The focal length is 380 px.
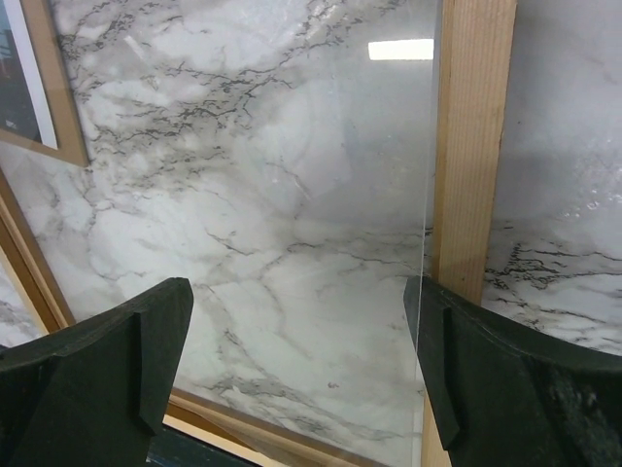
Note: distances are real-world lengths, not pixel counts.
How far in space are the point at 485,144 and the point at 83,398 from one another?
0.414ft

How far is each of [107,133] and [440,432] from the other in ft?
0.685

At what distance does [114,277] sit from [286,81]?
19.9cm

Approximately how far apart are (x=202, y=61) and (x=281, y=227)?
0.079 m

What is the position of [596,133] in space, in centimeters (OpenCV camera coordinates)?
(8.6, -3.1, 11.4)

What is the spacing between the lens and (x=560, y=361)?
2.59 inches

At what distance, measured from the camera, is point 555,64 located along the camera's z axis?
0.363ft

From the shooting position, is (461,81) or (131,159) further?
(131,159)

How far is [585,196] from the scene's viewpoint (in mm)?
123

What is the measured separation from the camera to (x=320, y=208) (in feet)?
0.552

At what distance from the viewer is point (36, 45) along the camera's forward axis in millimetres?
192

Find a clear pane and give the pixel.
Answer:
(292, 175)

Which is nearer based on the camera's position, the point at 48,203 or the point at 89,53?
the point at 89,53

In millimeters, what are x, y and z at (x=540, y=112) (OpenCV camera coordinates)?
(71, -38, 118)

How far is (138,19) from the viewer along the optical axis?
0.164m

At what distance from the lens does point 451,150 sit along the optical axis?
4.87 inches

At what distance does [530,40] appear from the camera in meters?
0.111

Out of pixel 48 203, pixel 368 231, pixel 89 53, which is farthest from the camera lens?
pixel 48 203
